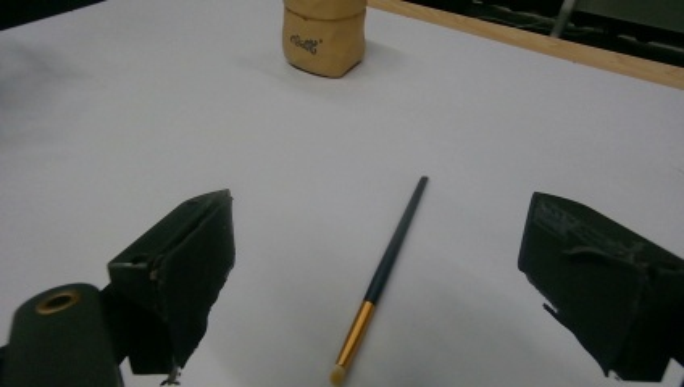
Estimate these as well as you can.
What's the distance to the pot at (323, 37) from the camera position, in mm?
about 320mm
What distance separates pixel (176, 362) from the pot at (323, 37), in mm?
about 308mm
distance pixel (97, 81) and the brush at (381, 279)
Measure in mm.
about 359mm
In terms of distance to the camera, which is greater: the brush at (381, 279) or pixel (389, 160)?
pixel (389, 160)
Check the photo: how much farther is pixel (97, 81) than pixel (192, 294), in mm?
about 288mm
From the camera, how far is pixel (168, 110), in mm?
about 322mm
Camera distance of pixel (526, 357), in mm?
about 172mm
